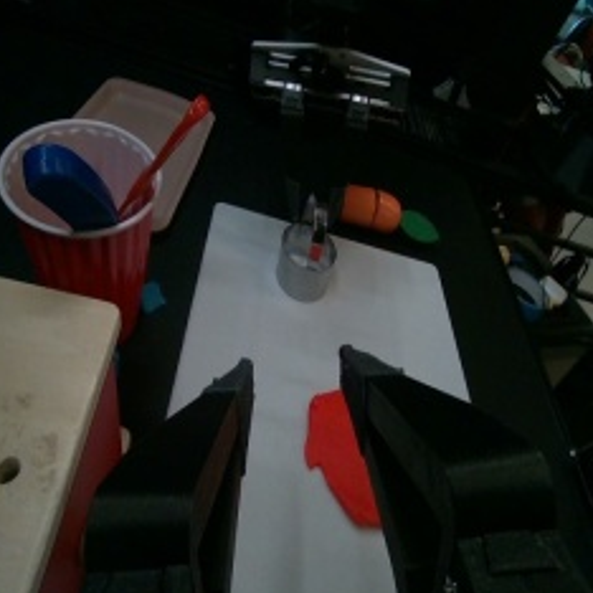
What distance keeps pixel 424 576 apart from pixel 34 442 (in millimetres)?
145

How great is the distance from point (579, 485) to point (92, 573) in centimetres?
38.8

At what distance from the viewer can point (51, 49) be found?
1.626 ft

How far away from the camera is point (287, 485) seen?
0.27m

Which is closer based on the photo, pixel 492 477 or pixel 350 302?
pixel 492 477

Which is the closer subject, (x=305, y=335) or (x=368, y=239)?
(x=305, y=335)

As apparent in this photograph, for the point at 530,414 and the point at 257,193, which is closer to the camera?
the point at 530,414

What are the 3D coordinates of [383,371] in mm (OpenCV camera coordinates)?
(26, 17, 120)

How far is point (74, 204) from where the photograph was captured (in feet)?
0.63

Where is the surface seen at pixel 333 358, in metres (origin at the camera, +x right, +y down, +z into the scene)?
(0.031, 0.040, 0.338)

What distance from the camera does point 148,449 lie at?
0.08 meters

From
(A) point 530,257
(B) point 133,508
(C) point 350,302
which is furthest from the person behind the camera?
(A) point 530,257

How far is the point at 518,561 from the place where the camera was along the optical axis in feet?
0.22

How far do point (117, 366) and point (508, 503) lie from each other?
27.2 cm

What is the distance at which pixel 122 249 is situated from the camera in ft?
0.77

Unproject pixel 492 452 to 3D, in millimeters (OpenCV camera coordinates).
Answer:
(38, 22, 75)

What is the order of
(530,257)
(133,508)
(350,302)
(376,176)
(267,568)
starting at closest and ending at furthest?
(133,508), (267,568), (350,302), (376,176), (530,257)

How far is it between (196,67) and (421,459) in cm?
56.3

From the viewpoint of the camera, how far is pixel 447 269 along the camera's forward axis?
0.45m

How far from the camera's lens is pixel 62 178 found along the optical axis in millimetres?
172

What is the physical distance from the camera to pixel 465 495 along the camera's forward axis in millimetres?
71

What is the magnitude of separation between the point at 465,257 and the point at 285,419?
0.29m

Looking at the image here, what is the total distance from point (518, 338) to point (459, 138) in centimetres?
29.9
